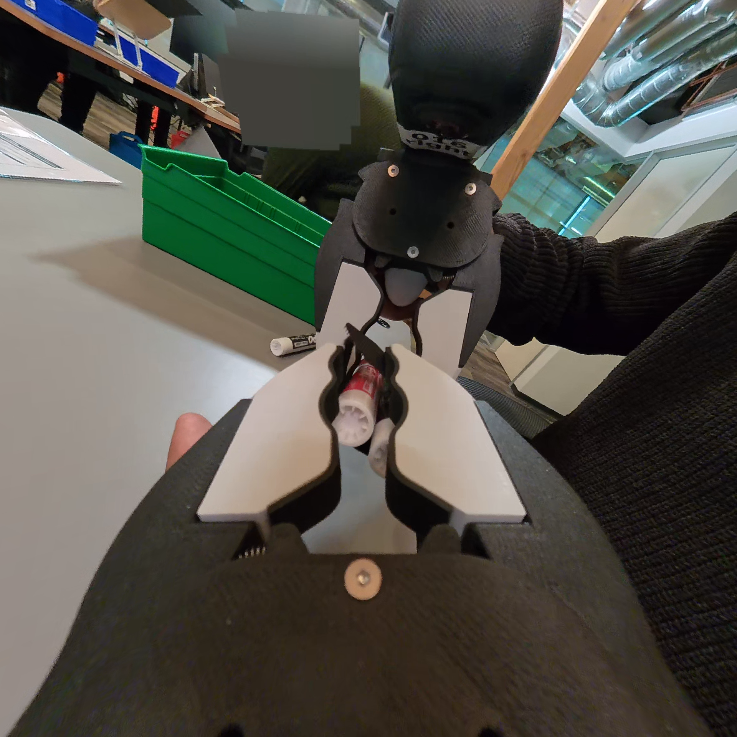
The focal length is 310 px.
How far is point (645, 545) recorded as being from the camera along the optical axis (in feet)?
0.592

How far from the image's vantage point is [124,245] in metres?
0.354

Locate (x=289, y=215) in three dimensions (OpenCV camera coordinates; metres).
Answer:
(-0.138, -0.266, 0.538)

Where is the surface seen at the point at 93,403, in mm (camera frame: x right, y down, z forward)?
(-174, 22, 196)

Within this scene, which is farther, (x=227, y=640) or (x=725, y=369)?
(x=725, y=369)

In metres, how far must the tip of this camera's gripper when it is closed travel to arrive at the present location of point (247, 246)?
0.306

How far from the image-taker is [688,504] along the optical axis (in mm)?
178

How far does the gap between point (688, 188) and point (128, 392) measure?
378.0cm

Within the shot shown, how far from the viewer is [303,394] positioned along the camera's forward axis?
9.7 centimetres

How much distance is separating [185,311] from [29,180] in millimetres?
267

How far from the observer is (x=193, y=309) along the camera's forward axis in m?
0.324

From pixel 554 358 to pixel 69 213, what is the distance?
10.557ft

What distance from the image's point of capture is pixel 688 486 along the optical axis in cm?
18.2

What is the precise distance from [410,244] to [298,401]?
107mm

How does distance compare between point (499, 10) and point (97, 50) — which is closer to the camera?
point (499, 10)

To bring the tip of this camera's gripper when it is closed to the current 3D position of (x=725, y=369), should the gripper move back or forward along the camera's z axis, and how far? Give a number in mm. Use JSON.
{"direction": "forward", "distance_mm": 55}

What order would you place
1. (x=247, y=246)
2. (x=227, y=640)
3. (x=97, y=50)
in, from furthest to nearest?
(x=97, y=50)
(x=247, y=246)
(x=227, y=640)

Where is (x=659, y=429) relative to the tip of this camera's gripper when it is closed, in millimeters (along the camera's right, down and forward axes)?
(202, 51, 69)

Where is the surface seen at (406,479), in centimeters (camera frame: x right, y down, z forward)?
(0.9, 2.5, 7.1)

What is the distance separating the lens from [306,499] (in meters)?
0.068

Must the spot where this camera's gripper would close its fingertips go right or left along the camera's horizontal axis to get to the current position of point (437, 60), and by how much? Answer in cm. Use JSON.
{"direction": "right", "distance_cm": 1.9}

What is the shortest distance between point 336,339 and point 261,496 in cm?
11.0

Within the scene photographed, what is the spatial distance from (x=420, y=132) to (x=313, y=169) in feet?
3.577

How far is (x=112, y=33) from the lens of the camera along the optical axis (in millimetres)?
1791

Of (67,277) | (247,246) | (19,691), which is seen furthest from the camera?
(247,246)

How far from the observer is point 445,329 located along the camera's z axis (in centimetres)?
16.4
